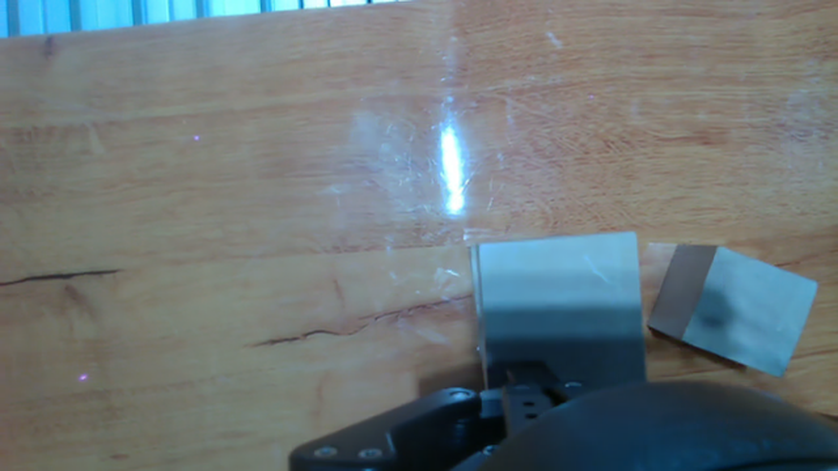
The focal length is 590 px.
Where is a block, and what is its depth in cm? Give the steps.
Location: (735, 302)
Endpoints: (715, 354), (750, 258)
Span in pixels = sqrt((750 - 715)^2 + (354 - 258)^2) = 102 px
Real span: about 5.6 cm
Depth = focal length * real span / span in pixels = 590 * 5.6 / 102 = 32.4 cm
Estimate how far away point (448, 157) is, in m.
0.398
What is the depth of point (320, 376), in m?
0.403
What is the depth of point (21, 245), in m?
0.413
